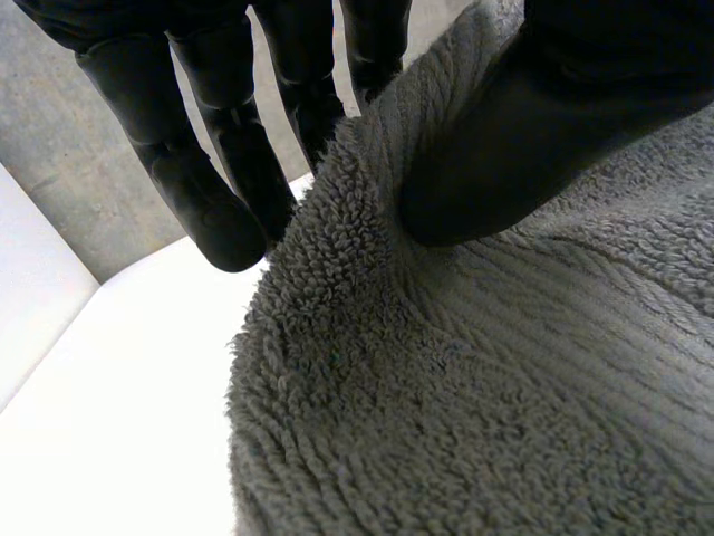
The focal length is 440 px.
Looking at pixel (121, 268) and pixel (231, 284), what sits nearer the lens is pixel (231, 284).
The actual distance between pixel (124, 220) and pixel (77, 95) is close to 15.4 cm.
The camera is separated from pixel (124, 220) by 56.4 cm.
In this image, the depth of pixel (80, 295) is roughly 56.9 cm.
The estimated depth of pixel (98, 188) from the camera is 54.5 cm.
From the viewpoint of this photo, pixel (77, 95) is 51.1 cm away.
